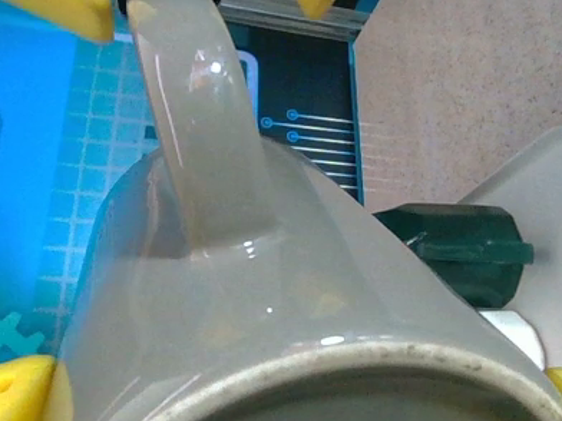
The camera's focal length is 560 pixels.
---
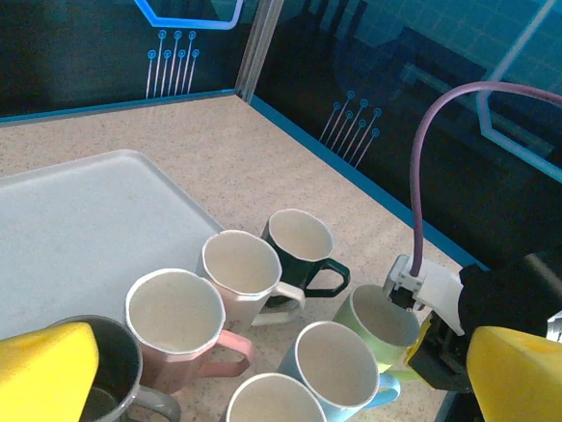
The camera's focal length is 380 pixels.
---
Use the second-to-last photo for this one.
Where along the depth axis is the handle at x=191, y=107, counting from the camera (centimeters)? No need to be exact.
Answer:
8
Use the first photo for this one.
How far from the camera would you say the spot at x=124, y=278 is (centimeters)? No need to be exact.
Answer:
9
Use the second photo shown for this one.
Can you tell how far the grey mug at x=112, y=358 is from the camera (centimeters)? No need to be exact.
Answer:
30
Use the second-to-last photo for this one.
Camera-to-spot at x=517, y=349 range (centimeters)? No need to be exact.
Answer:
7
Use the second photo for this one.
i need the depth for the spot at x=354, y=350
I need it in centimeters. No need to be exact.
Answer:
37
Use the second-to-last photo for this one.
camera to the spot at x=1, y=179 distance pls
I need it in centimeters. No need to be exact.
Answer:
70
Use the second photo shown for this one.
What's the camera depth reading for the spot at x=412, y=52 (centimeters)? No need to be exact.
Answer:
72
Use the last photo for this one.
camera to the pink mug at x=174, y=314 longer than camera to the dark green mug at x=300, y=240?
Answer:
no
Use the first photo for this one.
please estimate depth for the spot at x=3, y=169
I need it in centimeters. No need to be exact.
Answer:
70
